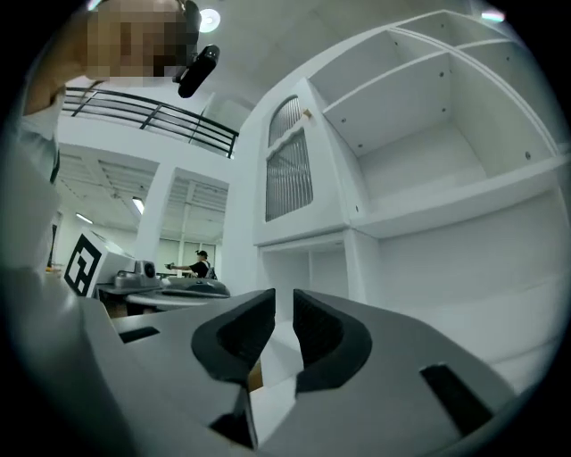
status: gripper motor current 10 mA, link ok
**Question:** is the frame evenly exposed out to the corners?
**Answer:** No, the corners fall off to black from the fisheye lens, while the middle is well lit.

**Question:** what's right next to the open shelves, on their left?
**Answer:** a white door with a ribbed panel

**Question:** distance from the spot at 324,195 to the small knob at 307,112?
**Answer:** ~0.259 meters

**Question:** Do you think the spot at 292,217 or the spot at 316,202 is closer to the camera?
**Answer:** the spot at 316,202

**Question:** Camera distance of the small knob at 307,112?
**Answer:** ~0.305 meters

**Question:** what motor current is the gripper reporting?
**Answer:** 10 mA

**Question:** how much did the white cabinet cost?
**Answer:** Can't tell the cabinet's price from a photo.

